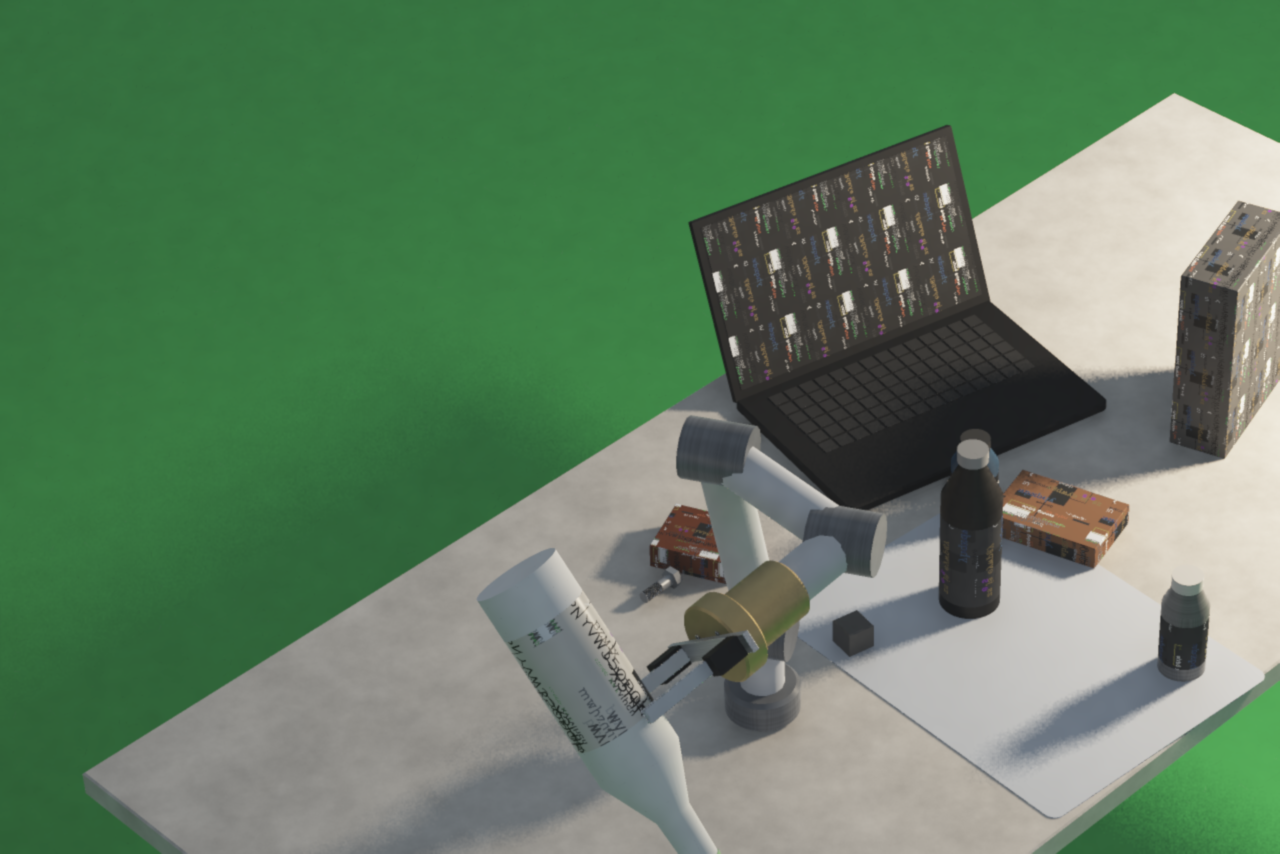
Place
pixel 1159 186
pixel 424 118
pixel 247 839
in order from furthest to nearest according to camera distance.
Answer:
pixel 424 118, pixel 1159 186, pixel 247 839

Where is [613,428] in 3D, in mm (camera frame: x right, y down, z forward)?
(-38, 2, 5352)

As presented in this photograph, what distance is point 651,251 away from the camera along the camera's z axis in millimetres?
5698

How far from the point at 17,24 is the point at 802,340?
2.775 meters

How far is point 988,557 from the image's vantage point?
11.628ft

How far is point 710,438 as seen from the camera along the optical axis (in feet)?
10.321

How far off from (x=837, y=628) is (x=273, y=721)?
0.547 meters

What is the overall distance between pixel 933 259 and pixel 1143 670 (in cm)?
61.1

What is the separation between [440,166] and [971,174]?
0.848 metres

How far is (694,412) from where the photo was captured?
12.674 feet

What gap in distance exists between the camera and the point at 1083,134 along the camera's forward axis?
591.0 cm

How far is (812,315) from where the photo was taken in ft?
12.733

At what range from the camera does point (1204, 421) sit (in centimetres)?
375.4

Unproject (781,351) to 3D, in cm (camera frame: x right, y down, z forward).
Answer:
(14.9, -7.9, 387.1)

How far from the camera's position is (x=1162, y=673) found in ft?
11.525

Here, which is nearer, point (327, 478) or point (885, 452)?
point (885, 452)

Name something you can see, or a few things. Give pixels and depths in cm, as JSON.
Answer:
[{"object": "bolt", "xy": [662, 584], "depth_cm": 362.5}, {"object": "block", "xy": [853, 633], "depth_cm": 353.4}]

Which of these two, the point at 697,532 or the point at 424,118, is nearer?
the point at 697,532
